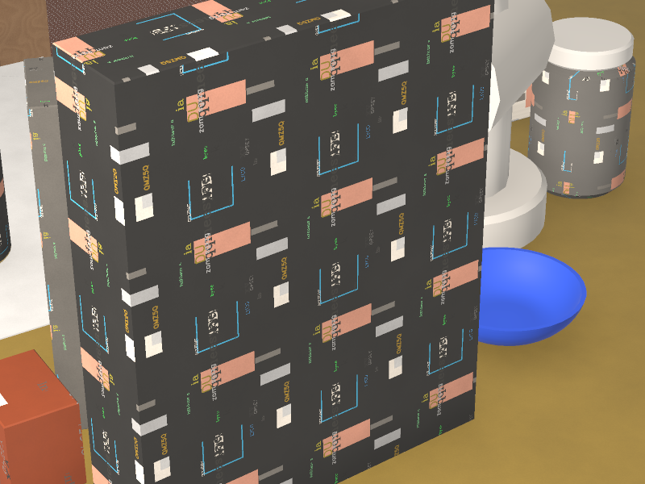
Seen from the camera, the bowl at pixel <526, 296> lies at a depth of 110.5 cm.
The range from the camera to the jar at pixel <584, 108> is 119.0 cm.
Relative to the camera, the surface at <379, 257> sits at a depth of 88.7 cm.
The Euclidean distance from the jar at pixel <584, 108> to the bowl at pixel <526, 296> measures 16.5 cm.
Along the camera's viewing axis, the surface at <373, 373> is 92.2 cm out.
Along the camera's viewing axis, the surface at <169, 448> is 85.0 cm out.
Along the camera's viewing axis, the surface at <127, 316> is 80.3 cm out.
